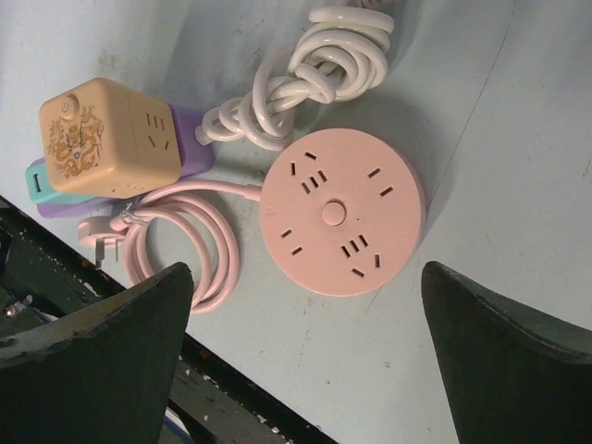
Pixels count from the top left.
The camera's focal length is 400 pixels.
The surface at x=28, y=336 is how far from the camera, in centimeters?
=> It's roughly 8.5 centimeters from the lens.
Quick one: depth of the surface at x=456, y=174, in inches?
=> 9.3 inches.
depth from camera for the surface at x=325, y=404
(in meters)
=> That's 0.281 meters.
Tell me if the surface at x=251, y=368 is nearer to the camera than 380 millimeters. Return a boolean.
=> True
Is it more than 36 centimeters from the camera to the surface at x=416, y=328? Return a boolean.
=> False
